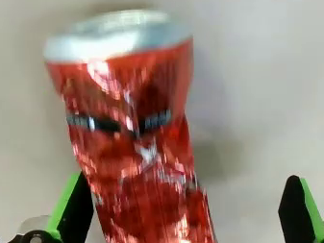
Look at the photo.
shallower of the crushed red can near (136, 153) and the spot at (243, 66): The crushed red can near (136, 153)
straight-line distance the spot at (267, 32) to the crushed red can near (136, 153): 83mm
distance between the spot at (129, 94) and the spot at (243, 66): 71mm
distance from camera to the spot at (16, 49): 135mm
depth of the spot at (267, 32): 148mm
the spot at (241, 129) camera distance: 165mm
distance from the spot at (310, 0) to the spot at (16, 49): 132mm
